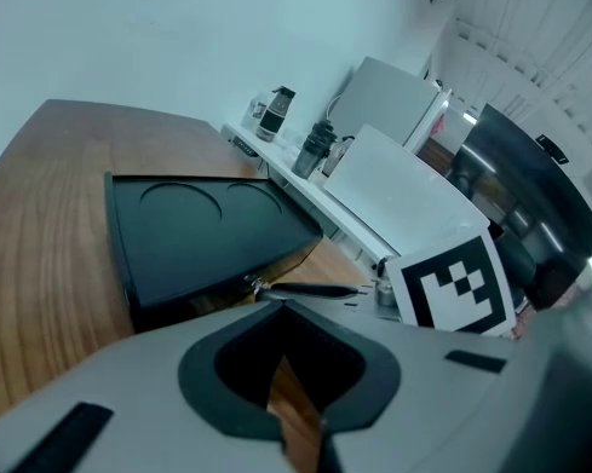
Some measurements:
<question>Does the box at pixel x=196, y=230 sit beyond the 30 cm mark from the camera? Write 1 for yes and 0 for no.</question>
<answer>0</answer>
